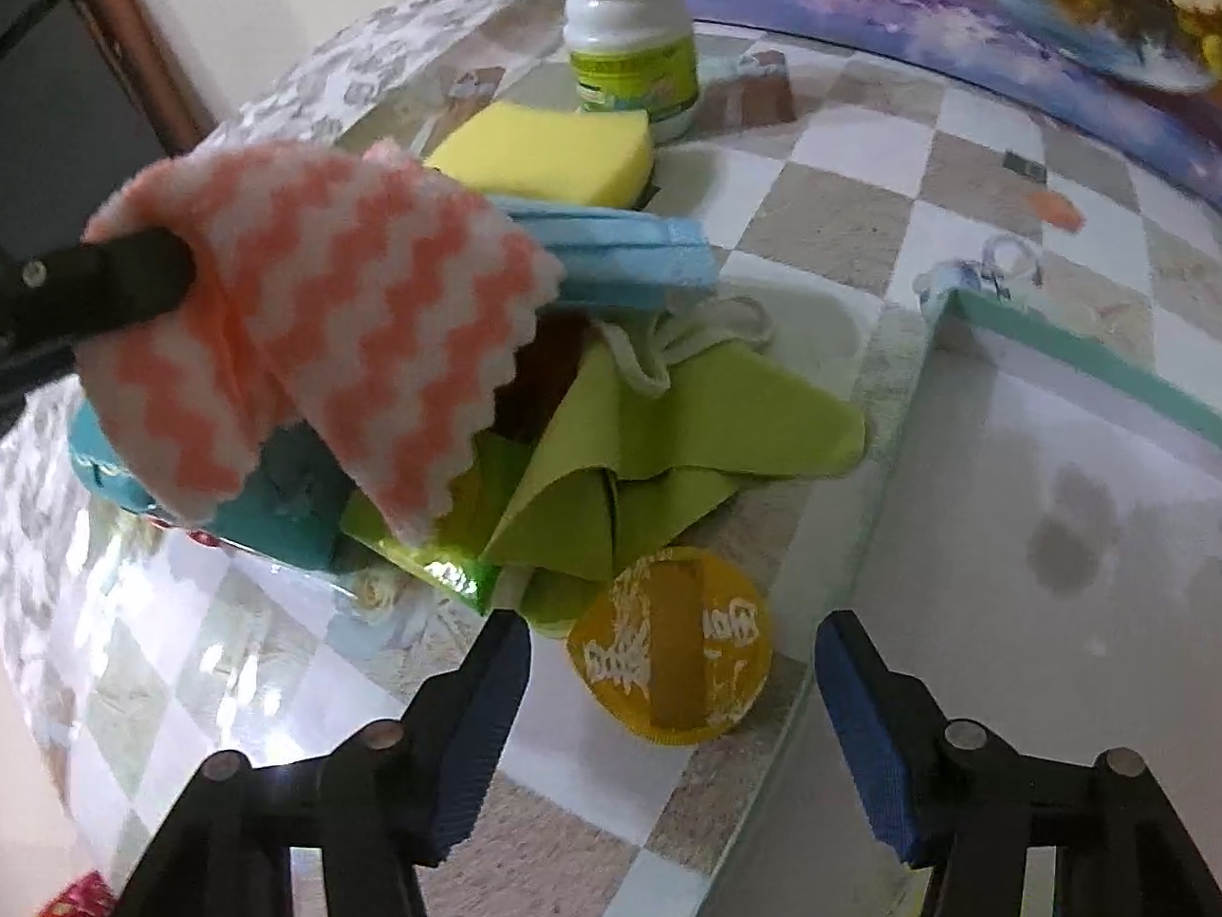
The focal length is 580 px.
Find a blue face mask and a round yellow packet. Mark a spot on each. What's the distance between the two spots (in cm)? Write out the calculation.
Blue face mask: at (627, 253), depth ≈ 14.7 cm
Round yellow packet: at (675, 671), depth ≈ 14.2 cm
Gap across the image ≈ 10.9 cm
Depth gap = 14.7 - 14.2 = 0.5 cm
Straight-line distance = √(gap across the image² + depth gap²) = √(10.9² + 0.5²) = 10.9 cm
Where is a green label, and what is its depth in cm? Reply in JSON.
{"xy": [641, 79], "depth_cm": 21.8}
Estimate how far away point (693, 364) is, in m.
0.179
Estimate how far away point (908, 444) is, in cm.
17.5
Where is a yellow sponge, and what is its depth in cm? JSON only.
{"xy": [542, 159], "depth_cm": 21.6}
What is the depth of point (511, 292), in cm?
12.3
